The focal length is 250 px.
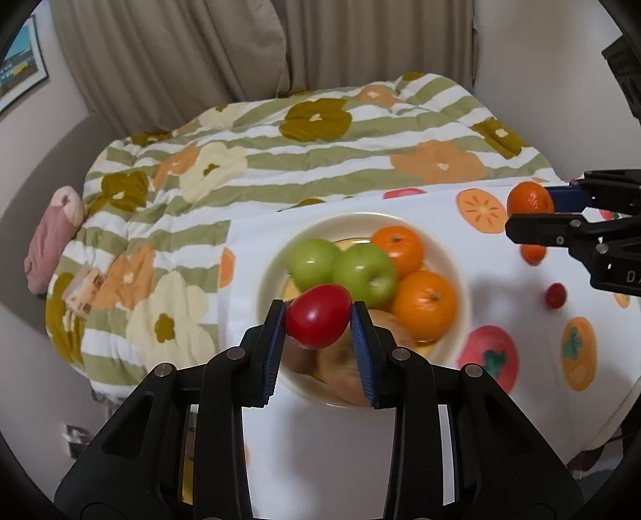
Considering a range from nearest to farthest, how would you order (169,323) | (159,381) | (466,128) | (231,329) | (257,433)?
(159,381)
(257,433)
(231,329)
(169,323)
(466,128)

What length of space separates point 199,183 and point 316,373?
706 millimetres

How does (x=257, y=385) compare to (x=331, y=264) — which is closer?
(x=257, y=385)

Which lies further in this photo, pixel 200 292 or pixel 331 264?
pixel 200 292

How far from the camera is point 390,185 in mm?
575

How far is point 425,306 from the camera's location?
0.170 metres

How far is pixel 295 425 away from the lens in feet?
0.565

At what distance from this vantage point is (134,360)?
41.7cm

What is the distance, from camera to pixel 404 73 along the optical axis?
1.014 metres

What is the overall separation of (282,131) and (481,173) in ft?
2.148

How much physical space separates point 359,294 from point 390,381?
10.5cm

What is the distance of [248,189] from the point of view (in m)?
0.655

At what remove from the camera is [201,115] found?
3.271ft

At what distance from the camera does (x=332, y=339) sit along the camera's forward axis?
10.6cm

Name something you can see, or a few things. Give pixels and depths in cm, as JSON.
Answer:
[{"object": "red tomato", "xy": [318, 316], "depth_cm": 10.3}, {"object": "fruit bowl", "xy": [448, 260], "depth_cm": 21.4}]

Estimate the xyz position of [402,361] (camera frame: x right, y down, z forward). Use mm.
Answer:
(28, 39, 72)

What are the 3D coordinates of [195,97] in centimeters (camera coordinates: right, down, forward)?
(-61.6, -73.8, 95.7)

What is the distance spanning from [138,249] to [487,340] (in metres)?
0.818
